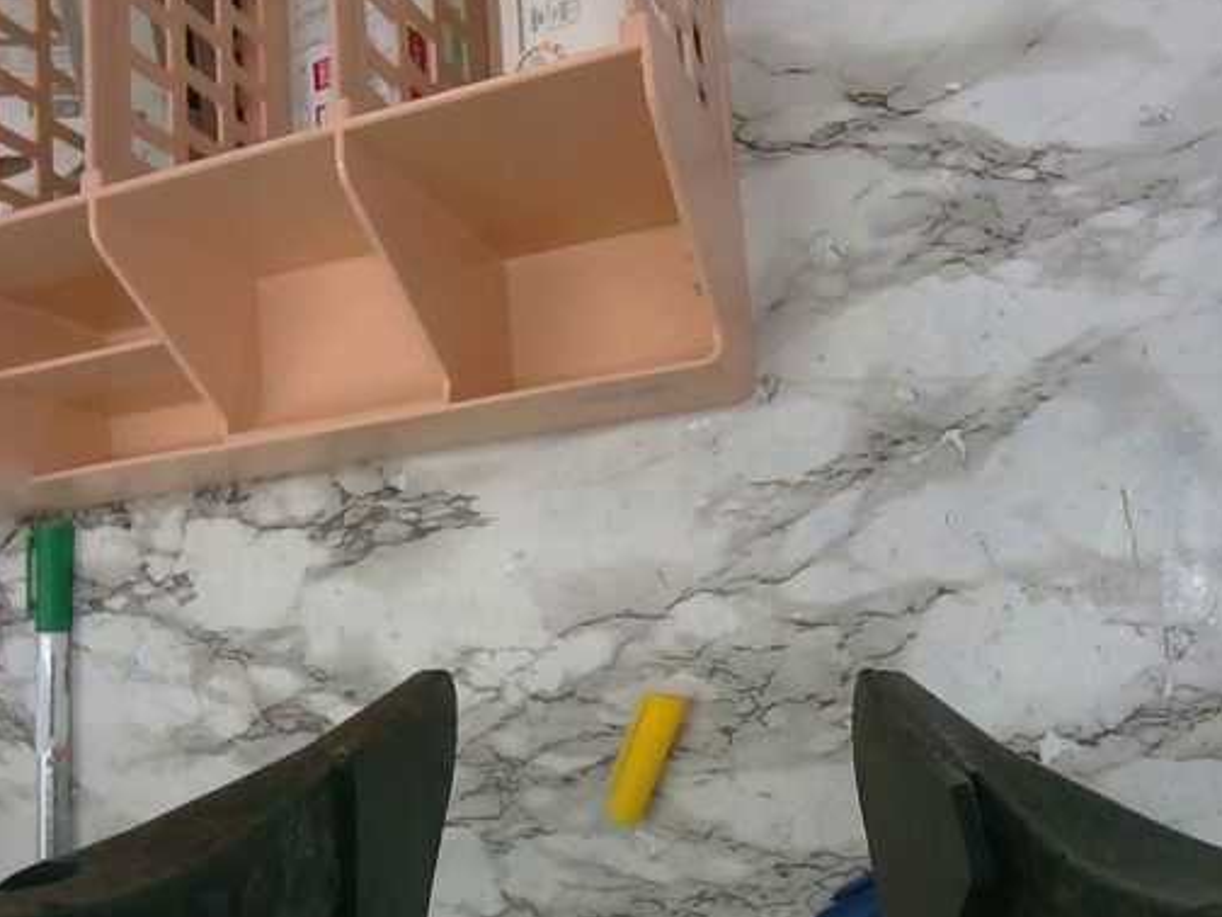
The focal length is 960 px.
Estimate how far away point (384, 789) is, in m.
0.112
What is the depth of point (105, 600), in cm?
36.1
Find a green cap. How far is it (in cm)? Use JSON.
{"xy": [49, 544], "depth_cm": 35.8}
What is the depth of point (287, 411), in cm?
31.1
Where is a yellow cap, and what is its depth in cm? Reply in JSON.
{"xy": [658, 719], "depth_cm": 28.5}
